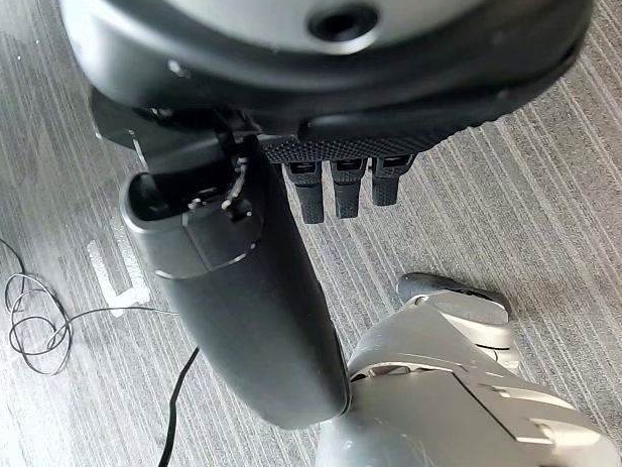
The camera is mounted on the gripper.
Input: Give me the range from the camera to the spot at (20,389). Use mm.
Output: ~846 millimetres.
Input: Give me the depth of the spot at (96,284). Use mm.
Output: ~775 millimetres.
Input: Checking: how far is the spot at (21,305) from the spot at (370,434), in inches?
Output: ~44.2 inches.
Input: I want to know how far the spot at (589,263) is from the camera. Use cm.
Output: ~47.8 centimetres.
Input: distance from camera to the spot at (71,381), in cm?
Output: ~79.5 centimetres.
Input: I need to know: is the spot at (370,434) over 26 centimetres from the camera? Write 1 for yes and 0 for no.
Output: 0
